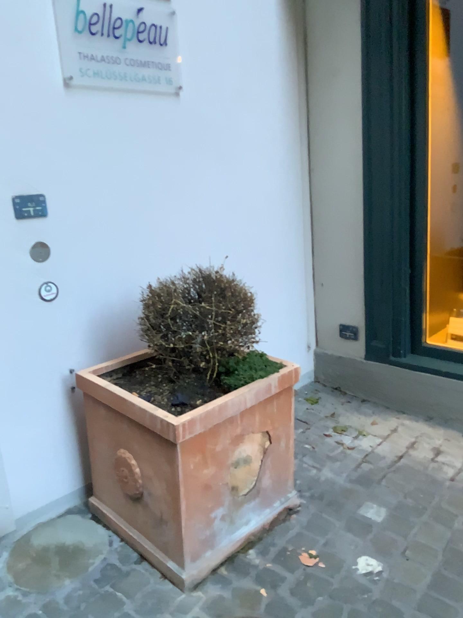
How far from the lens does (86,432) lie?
6.03ft

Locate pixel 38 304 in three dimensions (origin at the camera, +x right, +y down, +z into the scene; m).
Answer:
(-0.66, 0.01, 1.75)

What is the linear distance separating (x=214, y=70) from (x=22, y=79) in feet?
2.85

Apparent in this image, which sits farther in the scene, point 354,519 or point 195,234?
point 195,234

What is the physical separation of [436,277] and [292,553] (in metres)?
1.50

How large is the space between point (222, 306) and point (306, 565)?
33.3 inches

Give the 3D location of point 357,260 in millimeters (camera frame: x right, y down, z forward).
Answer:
(645, -211, 2602)

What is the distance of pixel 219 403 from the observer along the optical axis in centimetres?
151

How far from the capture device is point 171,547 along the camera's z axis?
1.56 metres

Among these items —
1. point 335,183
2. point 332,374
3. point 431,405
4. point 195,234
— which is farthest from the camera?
point 332,374

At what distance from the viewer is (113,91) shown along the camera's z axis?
1.86m

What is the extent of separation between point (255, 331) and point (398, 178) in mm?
966

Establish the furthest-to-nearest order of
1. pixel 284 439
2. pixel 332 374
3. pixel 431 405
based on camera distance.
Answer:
pixel 332 374, pixel 431 405, pixel 284 439

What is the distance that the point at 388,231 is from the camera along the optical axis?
2443mm

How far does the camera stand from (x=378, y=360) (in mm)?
2611

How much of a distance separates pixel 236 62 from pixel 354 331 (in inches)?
56.6

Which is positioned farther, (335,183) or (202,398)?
(335,183)

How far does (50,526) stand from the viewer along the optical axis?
1817 millimetres

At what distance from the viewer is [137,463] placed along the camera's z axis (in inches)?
63.1

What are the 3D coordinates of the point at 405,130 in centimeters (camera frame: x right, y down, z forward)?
(79, -78, 231)

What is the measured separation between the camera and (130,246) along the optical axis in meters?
1.99

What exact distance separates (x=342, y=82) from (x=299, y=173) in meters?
0.48

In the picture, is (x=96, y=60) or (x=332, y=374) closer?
(x=96, y=60)
